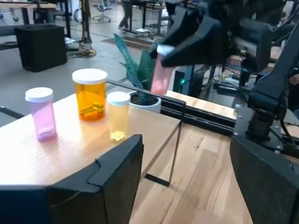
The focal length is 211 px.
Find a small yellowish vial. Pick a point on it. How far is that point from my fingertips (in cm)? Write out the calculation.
Where the fingertips would meet: at (191, 145), depth ≈ 11.0 cm
Small yellowish vial: at (118, 117), depth ≈ 26.2 cm
Forward = object depth − fingertip depth = 26.2 − 11.0 = 15.2 cm
Right of the fingertips ≈ -7.6 cm
Down from the fingertips ≈ -0.9 cm
Straight-line distance = √(forward² + right² + down²) = √(15.2² + (-7.6)² + (-0.9)²) = 17.0 cm
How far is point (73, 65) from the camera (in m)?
3.309
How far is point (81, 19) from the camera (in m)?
4.123
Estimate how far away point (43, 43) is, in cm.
281.3
